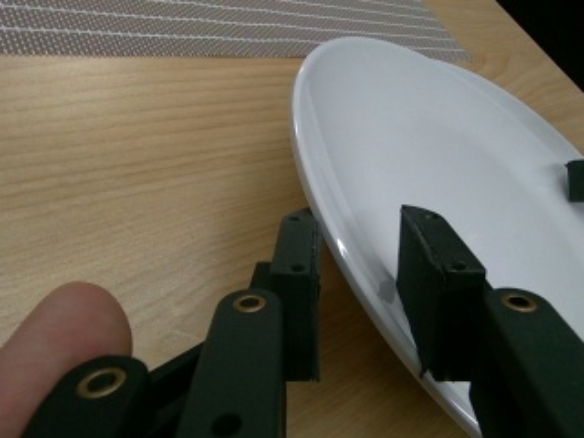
Need depth of the surface at (132, 227) from the camera.
12.9 centimetres
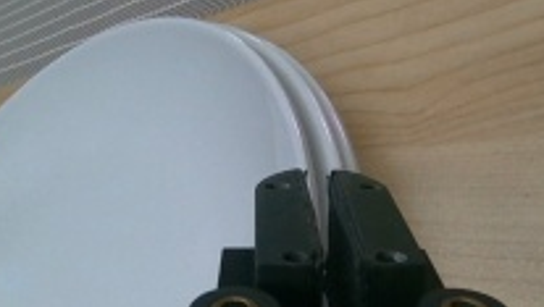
Need depth of the top plate near (106, 211) from the camera.
19.6 centimetres
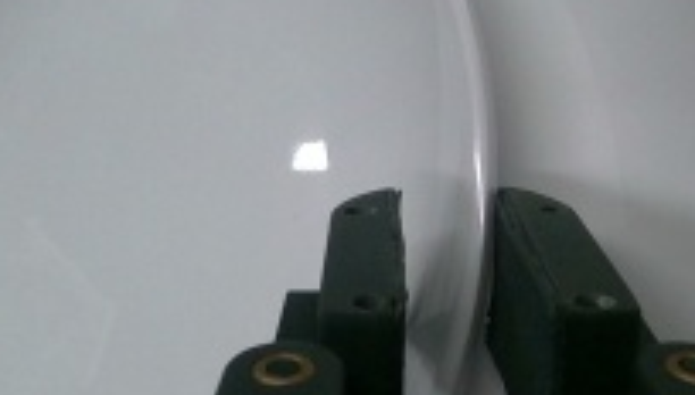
Need depth of the top plate near (161, 192) from the camera.
18.3 centimetres
